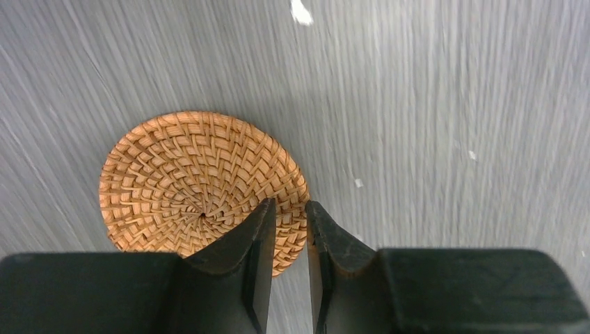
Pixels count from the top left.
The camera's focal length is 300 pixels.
**Question:** Say the depth of the point at [203, 55].
**Answer:** The range from the camera to the point at [203, 55] is 126 mm.

**Question:** How far does the camera sit from the point at [537, 243]?
**Answer:** The depth at the point at [537, 243] is 169 mm.

**Question:** Kindly provide the distance between the point at [383, 175] and the point at [515, 102].
**Answer:** The distance from the point at [383, 175] to the point at [515, 102] is 67 mm.

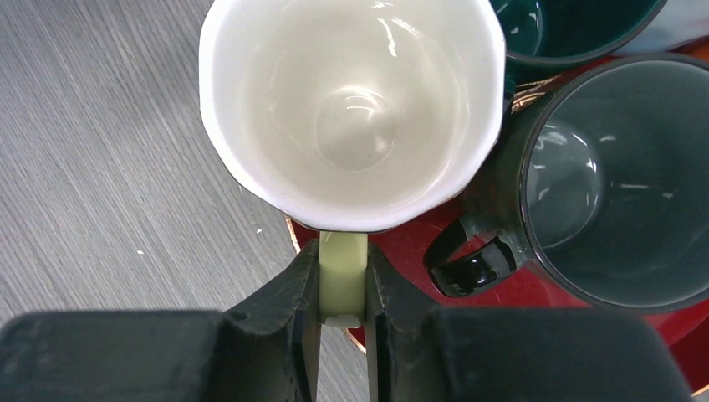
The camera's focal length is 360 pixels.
**Question:** Say the depth of the point at [682, 209].
**Answer:** The range from the camera to the point at [682, 209] is 147 mm.

**Question:** How far does the camera sit from the point at [575, 73]?
**Answer:** The depth at the point at [575, 73] is 137 mm.

**Question:** Kindly provide the distance between the point at [682, 209] and the point at [330, 35].
**Answer:** The distance from the point at [682, 209] to the point at [330, 35] is 157 mm.

